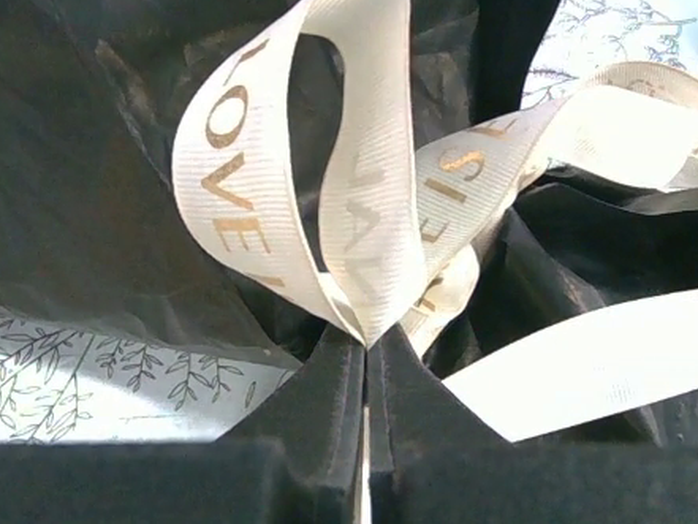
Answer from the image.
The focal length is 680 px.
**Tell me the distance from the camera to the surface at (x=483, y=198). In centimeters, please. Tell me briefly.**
I'd estimate 13.5 cm.

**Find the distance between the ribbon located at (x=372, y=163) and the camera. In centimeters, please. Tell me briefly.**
It's about 11.2 cm away.

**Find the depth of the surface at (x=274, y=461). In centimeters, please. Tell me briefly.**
It's roughly 3.6 cm from the lens.

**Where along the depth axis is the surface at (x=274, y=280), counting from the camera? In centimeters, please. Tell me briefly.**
10.9 cm or so.

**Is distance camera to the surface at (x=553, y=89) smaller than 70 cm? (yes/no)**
Yes

